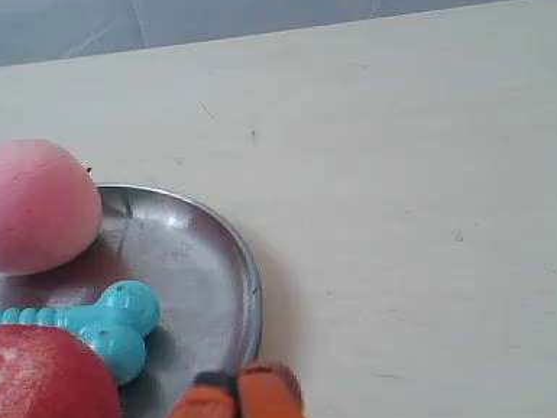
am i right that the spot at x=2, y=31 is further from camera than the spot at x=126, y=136 yes
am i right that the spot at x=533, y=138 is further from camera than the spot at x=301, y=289 yes
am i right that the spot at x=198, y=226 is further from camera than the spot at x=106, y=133 no
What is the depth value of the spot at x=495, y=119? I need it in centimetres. 48.8
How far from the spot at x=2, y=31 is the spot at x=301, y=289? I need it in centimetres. 60.9
